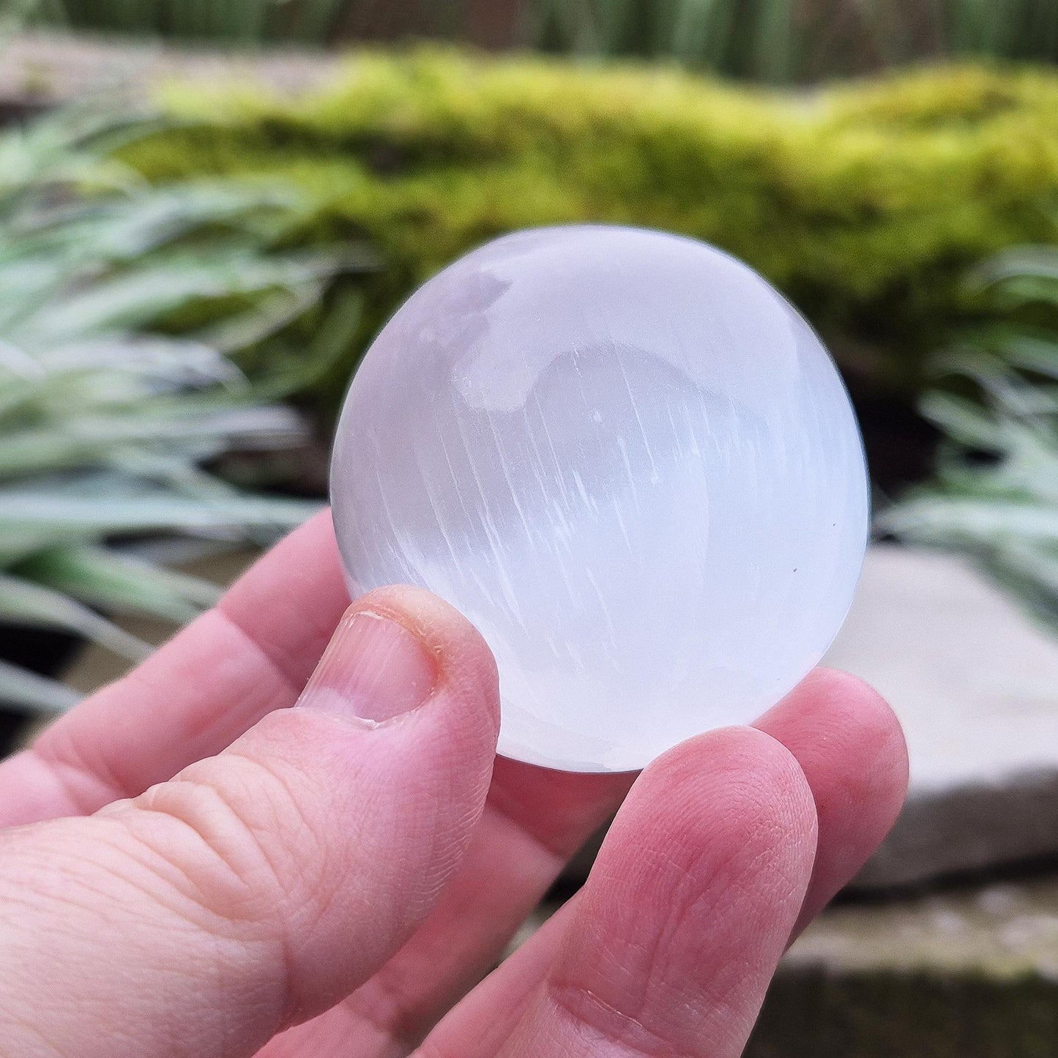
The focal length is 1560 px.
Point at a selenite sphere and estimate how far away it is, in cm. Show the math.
Location: (611, 485)
Edges: (428, 282), (788, 687)
Apparent span = sqrt((788 - 428)^2 + (687 - 282)^2) = 542 px
Actual span ≈ 5.2 cm
Distance = focal length * actual span / apparent span = 1560 * 5.2 / 542 = 15.0 cm
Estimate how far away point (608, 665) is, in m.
0.148
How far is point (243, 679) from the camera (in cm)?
18.9
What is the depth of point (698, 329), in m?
0.150
